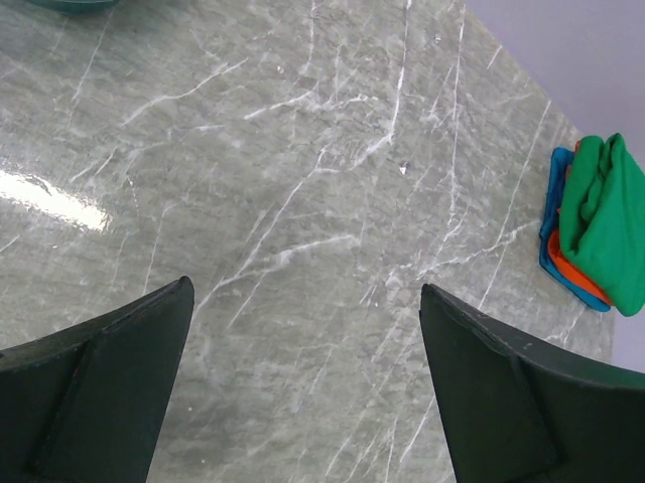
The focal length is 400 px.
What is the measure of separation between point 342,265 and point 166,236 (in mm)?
172

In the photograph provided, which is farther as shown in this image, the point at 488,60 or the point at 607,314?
the point at 607,314

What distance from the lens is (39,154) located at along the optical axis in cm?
26.7

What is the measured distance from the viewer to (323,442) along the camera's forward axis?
0.38m

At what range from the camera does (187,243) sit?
1.046 feet

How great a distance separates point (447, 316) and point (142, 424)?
0.304 feet

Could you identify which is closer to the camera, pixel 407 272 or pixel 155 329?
pixel 155 329

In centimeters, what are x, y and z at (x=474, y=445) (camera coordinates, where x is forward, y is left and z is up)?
(9.7, -3.8, -5.0)

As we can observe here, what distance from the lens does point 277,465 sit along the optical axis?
34.8 centimetres

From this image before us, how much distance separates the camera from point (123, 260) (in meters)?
0.29

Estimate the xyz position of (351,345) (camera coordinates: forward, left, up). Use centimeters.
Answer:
(40.1, -3.1, -10.3)

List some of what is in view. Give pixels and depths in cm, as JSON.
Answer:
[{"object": "blue t-shirt", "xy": [552, 216], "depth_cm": 61.5}, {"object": "orange t-shirt", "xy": [574, 277], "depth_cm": 60.0}]

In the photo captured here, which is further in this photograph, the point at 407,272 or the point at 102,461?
the point at 407,272

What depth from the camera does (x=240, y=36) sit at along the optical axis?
0.36m

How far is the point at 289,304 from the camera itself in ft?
1.20

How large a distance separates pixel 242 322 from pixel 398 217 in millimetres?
215

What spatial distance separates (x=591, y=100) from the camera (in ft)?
2.14

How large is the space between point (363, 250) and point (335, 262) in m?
0.04
